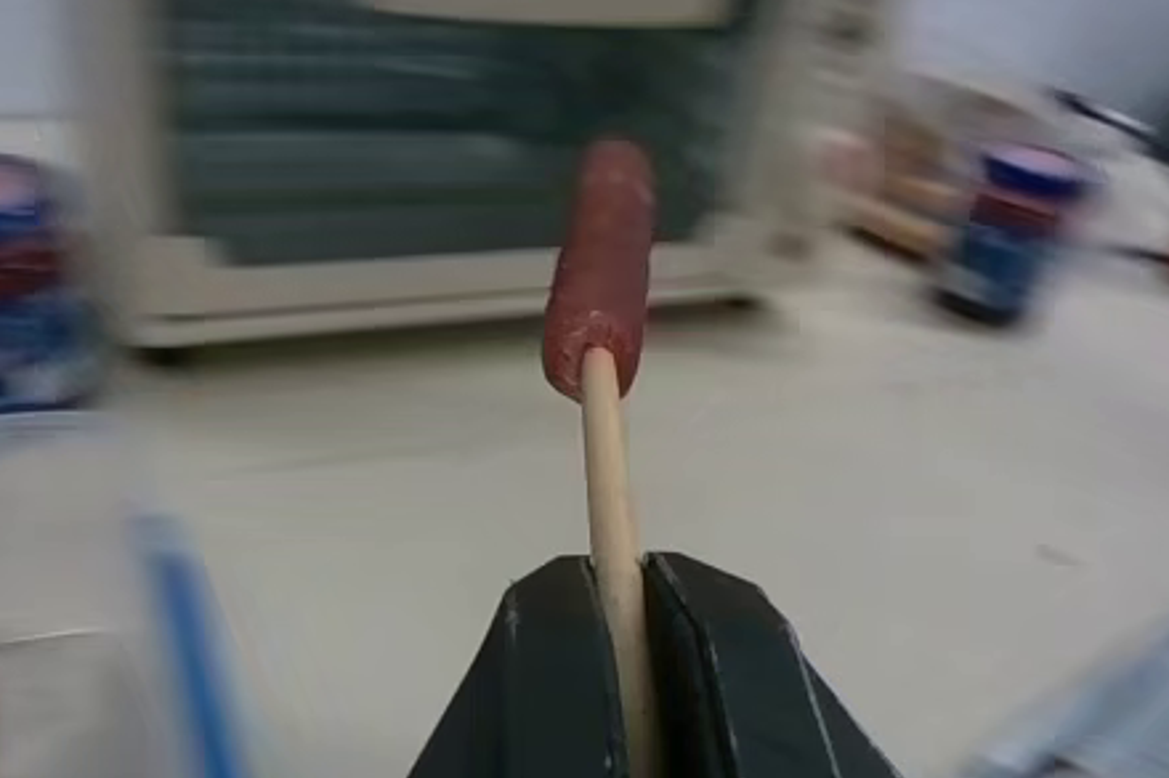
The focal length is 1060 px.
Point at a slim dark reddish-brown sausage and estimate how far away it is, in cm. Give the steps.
Position in the image: (596, 269)
Opposite edges: (557, 266), (649, 273)
Span in pixels = √((649 − 557)² + (273 − 266)²) = 92 px
Actual span ≈ 1.3 cm
Depth = focal length × actual span / span in pixels = 1060 × 1.3 / 92 = 15.0 cm
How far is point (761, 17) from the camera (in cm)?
38.1
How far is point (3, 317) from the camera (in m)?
0.339
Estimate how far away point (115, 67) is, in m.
0.322
